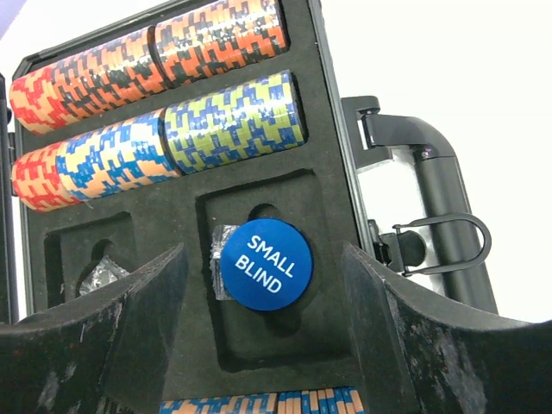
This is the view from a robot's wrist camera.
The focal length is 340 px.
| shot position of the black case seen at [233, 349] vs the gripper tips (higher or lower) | lower |
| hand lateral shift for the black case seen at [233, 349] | 18 millimetres to the left |
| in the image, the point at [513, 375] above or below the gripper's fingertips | below |
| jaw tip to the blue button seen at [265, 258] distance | 28 millimetres |
